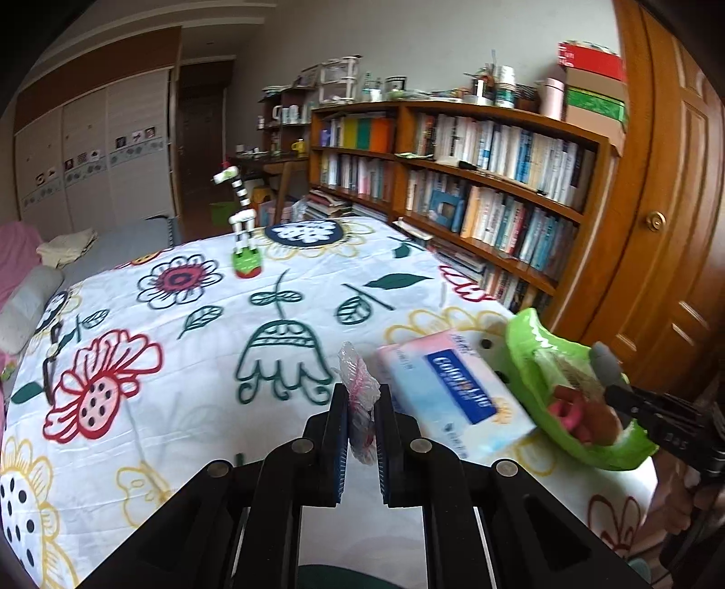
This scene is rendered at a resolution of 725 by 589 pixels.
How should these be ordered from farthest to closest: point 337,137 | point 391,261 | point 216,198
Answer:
point 216,198
point 337,137
point 391,261

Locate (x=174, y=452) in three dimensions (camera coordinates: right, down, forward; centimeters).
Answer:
(-16.0, 11.2, 17.5)

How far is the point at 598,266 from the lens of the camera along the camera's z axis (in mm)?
732

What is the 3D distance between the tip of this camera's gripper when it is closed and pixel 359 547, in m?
0.124

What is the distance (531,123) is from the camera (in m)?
0.578

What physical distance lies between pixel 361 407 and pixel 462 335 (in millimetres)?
254

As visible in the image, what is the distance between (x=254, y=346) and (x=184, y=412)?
0.105m

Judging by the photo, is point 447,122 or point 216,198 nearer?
point 447,122

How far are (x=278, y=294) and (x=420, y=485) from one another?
0.326 metres

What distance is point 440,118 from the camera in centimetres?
88.6

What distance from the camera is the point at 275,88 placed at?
1.702 metres

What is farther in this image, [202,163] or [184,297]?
[202,163]

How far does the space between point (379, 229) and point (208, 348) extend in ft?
1.398

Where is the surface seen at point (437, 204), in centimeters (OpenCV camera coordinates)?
(30.2, -48.2, 107.1)

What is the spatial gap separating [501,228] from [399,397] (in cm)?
91.7

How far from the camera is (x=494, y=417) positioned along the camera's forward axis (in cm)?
18.4

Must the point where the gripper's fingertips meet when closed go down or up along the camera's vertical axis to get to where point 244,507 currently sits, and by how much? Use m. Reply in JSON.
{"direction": "down", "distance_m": 0.019}

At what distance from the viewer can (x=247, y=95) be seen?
268.9 cm

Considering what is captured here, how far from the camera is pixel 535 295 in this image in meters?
0.857

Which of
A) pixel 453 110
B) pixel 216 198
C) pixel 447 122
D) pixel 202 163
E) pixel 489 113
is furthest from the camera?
pixel 202 163

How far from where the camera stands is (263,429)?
0.211 metres

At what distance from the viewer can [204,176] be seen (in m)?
3.703

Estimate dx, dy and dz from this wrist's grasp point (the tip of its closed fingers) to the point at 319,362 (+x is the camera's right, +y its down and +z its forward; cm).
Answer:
(-4.5, 0.9, 14.6)

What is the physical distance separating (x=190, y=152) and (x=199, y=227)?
259.0cm

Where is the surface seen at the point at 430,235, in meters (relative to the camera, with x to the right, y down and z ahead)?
(0.270, -0.345, 1.092)

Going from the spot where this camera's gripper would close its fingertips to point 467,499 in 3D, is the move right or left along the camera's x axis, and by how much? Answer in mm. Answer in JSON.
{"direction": "right", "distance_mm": 26}

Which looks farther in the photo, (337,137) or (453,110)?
(337,137)
